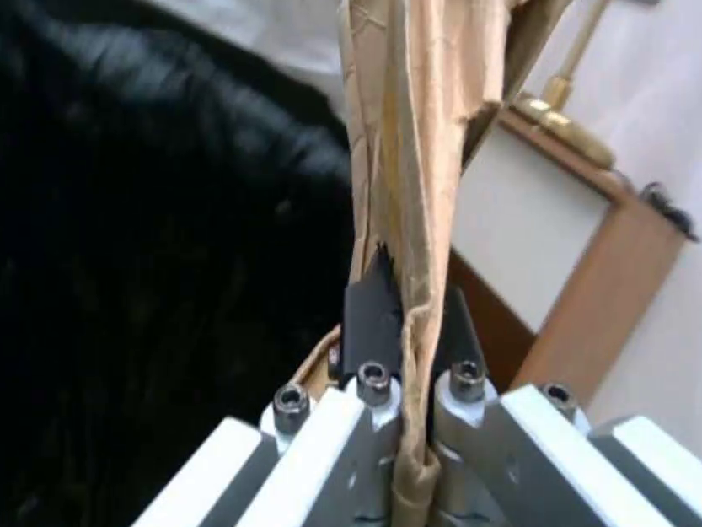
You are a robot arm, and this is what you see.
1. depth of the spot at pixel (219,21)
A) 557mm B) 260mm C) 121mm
A
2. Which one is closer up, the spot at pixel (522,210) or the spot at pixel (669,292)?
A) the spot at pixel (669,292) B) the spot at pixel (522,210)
B
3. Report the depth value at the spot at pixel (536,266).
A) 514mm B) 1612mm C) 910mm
A
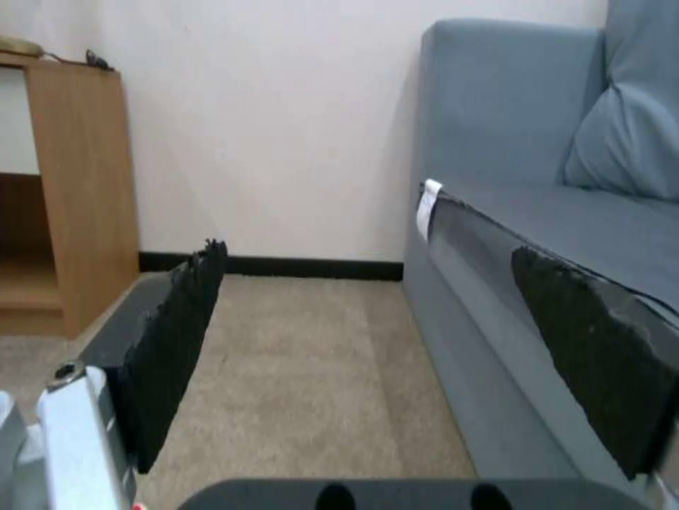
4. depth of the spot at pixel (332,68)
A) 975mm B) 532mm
A
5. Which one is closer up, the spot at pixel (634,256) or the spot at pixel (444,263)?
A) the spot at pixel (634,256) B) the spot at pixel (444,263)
A
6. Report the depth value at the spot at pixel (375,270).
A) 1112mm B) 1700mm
A
